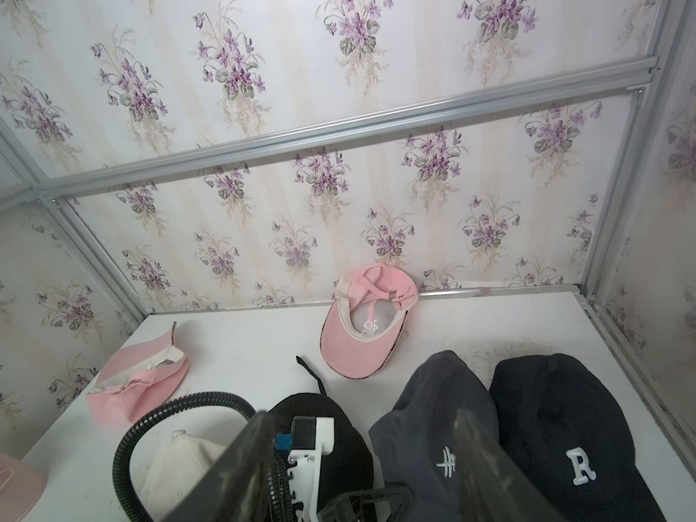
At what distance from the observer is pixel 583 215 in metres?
0.573

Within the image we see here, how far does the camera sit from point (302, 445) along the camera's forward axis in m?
0.307

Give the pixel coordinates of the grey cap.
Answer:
[434,424]

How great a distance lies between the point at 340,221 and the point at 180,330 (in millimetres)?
520

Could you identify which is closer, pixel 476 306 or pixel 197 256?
pixel 476 306

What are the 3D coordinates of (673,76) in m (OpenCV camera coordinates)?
(0.472, -0.250, 0.406)

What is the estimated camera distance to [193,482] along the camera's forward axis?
0.389 meters

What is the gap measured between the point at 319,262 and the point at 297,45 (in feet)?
1.404

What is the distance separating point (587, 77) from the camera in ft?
1.408

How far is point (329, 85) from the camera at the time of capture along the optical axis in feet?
1.734

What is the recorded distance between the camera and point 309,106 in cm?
55.3

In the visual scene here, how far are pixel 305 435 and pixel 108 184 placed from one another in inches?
27.13

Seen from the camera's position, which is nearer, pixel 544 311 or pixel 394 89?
pixel 394 89

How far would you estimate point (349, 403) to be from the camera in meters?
0.533

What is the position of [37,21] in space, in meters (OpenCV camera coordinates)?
(-0.549, -0.394, 0.533)

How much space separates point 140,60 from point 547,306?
0.913 meters

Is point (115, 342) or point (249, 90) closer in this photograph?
point (249, 90)

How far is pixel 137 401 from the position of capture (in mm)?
560
